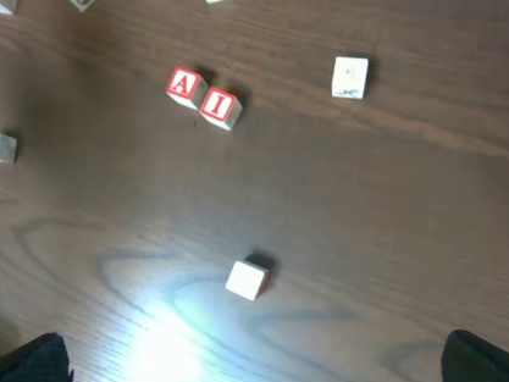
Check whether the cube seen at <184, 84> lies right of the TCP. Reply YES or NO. NO
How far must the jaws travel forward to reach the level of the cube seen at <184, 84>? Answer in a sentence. In the pointing direction, the distance still to close between the jaws and the cube seen at <184, 84> is 36.2 cm.
